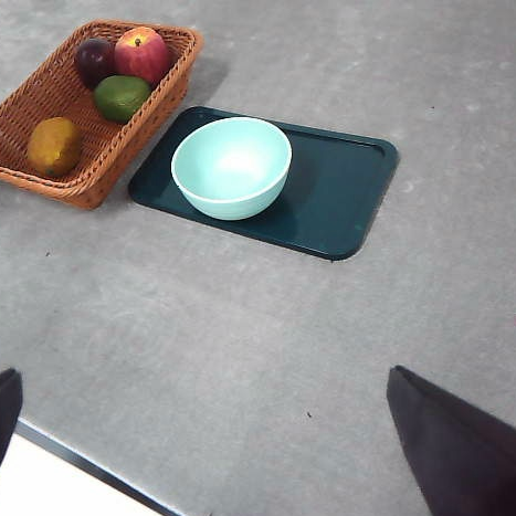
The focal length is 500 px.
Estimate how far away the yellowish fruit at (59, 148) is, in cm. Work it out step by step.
True span ~ 6.2 cm
Edge pixels: (27, 148), (81, 148)
Apparent span = 81 - 27 = 54 px
Distance from the camera = focal length * true span / apparent span = 500 * 6.2 / 54 = 57.4 cm
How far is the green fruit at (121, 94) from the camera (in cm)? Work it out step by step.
True span ~ 6.4 cm
Edge pixels: (101, 114), (139, 77)
Apparent span = sqrt((139 - 101)**2 + (114 - 77)**2) = 53 px
Distance from the camera = focal length * true span / apparent span = 500 * 6.4 / 53 = 60.4 cm
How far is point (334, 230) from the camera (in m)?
0.488
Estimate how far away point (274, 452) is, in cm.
38.3
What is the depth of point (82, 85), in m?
0.683
